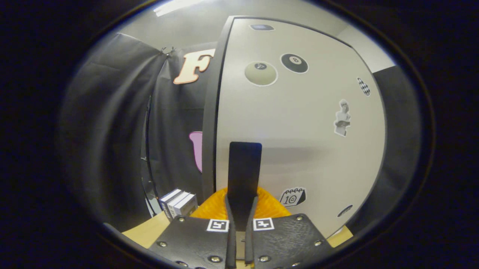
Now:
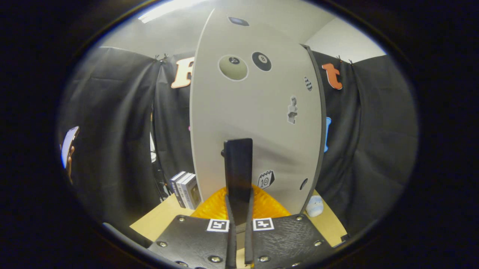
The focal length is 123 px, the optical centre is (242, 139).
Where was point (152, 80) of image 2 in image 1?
[153, 74]
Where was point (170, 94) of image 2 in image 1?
[171, 92]
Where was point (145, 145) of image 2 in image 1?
[135, 150]
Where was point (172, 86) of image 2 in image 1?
[175, 81]
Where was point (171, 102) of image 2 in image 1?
[171, 101]
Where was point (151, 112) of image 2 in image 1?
[146, 111]
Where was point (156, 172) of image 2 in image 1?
[146, 183]
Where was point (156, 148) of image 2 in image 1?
[147, 156]
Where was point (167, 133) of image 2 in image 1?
[162, 138]
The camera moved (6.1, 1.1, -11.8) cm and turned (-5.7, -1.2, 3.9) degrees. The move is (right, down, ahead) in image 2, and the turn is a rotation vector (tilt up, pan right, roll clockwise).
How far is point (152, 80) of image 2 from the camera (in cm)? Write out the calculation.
In image 1: (153, 74)
Lens distortion: too large to triangulate
Estimated depth ≈ 63.2 cm
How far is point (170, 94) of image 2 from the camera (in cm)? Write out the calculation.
In image 1: (171, 92)
Lens distortion: too large to triangulate
Estimated depth ≈ 68.5 cm
